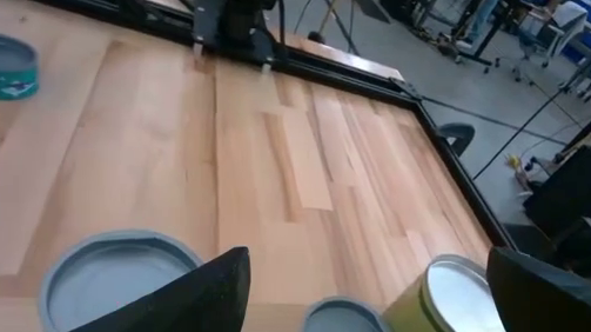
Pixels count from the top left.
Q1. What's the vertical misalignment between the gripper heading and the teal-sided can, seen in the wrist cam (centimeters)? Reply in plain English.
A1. 5.2 cm up in the tool frame.

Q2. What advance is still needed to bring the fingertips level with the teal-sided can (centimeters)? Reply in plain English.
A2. 28.4 cm from the fingertips.

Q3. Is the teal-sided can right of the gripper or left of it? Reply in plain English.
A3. Should be left.

